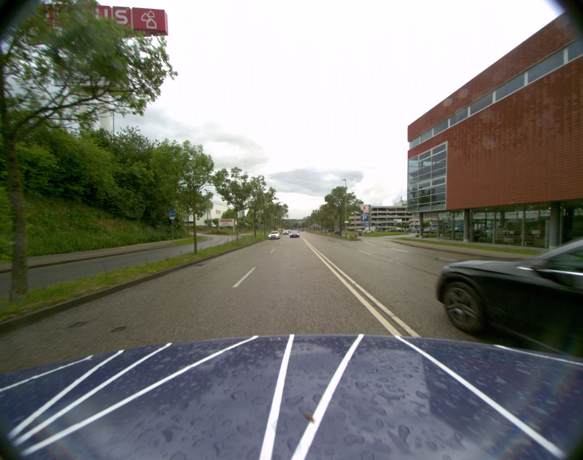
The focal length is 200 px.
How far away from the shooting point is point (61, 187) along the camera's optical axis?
46.7ft

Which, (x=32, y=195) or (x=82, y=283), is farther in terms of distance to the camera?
(x=32, y=195)

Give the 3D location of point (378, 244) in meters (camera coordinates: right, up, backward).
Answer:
(9.58, -1.42, -22.86)

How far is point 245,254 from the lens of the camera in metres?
14.7

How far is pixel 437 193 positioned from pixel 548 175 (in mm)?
12855

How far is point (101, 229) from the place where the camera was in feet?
51.2

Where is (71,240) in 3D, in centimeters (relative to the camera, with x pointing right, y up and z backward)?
(-1370, -50, -1271)

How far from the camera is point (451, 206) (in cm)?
2464

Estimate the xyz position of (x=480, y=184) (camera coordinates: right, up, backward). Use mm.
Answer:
(19430, 4953, -21126)

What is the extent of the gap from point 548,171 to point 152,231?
1423 inches

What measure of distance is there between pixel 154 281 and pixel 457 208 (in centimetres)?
2961

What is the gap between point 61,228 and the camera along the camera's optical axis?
13.3 meters

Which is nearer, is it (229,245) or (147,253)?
(147,253)

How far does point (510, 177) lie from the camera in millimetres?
18439

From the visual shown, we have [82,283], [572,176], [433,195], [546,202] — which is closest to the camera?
[82,283]

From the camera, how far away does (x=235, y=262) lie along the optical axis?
36.6 ft

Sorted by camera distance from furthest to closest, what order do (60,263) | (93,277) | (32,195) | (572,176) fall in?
(572,176), (32,195), (60,263), (93,277)

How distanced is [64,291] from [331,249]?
50.4 feet

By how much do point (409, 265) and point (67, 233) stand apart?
68.3 feet

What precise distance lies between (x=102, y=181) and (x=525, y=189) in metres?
34.1

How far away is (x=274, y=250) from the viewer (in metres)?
16.9

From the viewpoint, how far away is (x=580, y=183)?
14.2 metres
